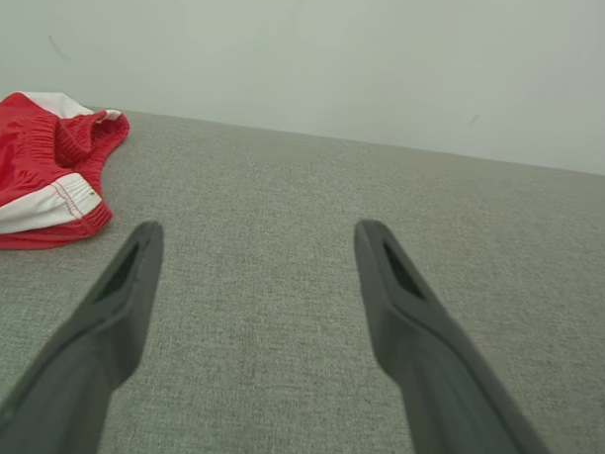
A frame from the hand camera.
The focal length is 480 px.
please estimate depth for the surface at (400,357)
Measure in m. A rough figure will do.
0.08 meters
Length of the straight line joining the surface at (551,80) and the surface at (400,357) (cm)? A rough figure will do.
68 centimeters
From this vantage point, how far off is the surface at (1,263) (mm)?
242 millimeters
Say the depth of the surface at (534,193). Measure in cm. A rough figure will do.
43 centimeters
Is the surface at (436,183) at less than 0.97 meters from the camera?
Yes
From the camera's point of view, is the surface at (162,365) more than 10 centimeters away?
Yes
